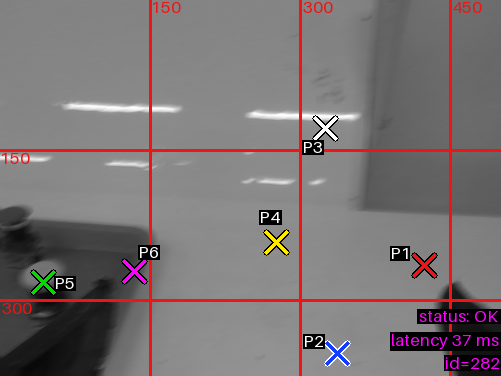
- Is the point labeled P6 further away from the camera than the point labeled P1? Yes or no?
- No
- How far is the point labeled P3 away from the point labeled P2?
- About 41.0 cm
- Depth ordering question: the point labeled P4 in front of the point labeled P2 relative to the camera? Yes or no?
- No
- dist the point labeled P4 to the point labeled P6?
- About 22.4 cm
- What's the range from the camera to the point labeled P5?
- About 37.4 cm
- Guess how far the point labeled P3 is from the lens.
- About 71.4 cm
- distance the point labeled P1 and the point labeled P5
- About 50.3 cm
